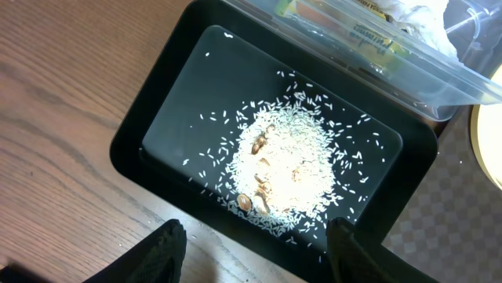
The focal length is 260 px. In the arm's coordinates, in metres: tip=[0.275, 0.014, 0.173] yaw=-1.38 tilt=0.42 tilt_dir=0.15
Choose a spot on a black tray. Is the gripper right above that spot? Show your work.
Black tray: pixel (155, 141)
Spot straight below the gripper: (249, 167)
Gap right in the picture ~ -0.102 m
Gap up in the picture ~ 0.028 m
Picture right, in the arm's axes = (cos(yaw), sin(yaw)) = (cos(-1.38), sin(-1.38)) = (0.190, -0.982)
Picture up, in the arm's axes = (-sin(yaw), cos(yaw)) = (0.982, 0.190)
Move = gap right * picture right + gap up * picture up = -0.102 * (0.190, -0.982) + 0.028 * (0.982, 0.190) = (0.008, 0.105) m
New position = tip + move = (0.275, 0.014) + (0.008, 0.105) = (0.283, 0.119) m
Length of the move = sqrt(0.008**2 + 0.105**2) = 0.105 m
Lined up (within 0.02 m)? 0.105 >= 0.02, so no
